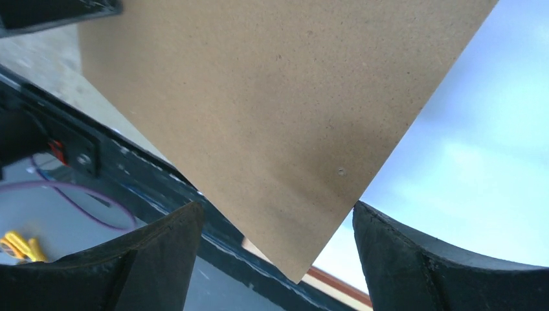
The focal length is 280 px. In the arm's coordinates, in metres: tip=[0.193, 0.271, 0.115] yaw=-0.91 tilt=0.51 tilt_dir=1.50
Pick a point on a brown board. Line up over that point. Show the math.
Brown board: at (275, 90)
Going straight down, the gripper lands at: (288, 191)
Offset right in the image ≈ -0.006 m
Offset up in the image ≈ 0.059 m
Image right, in the arm's axes = (cos(yaw), sin(yaw)) = (cos(-0.91), sin(-0.91)) = (0.614, -0.790)
Image up, in the arm's axes = (-sin(yaw), cos(yaw)) = (0.790, 0.614)
Move = offset right × image right + offset up × image up = -0.006 × (0.614, -0.790) + 0.059 × (0.790, 0.614) = (0.043, 0.041) m
Target = tip + move = (0.193, 0.271) + (0.043, 0.041) = (0.236, 0.312) m
Length of the move = √(0.043² + 0.041²) = 0.059 m
Lined up before moving (within 0.02 m)? 0.059 ≥ 0.02, so no
